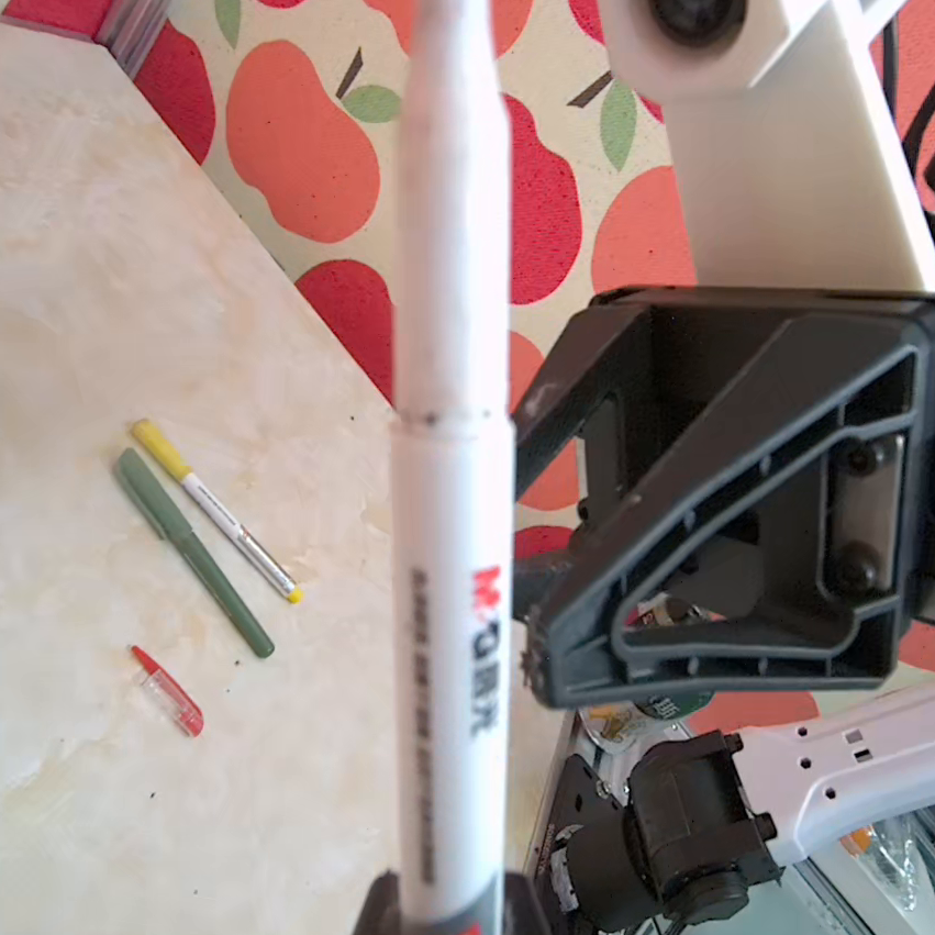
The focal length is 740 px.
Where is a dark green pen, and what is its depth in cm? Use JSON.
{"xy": [135, 476], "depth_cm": 42.5}
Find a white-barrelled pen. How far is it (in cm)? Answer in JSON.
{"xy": [451, 448], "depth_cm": 5.6}
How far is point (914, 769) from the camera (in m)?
0.404
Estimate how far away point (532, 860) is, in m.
0.506
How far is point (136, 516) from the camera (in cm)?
42.1
